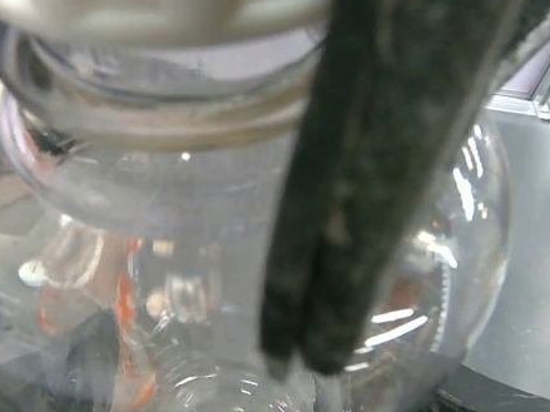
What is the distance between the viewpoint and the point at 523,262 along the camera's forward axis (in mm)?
604

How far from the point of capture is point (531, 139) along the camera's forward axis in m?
0.77

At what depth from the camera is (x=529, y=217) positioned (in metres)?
0.66

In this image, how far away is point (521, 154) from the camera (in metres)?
0.74

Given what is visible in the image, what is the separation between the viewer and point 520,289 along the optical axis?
0.58 metres

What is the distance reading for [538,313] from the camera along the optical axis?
0.56 metres
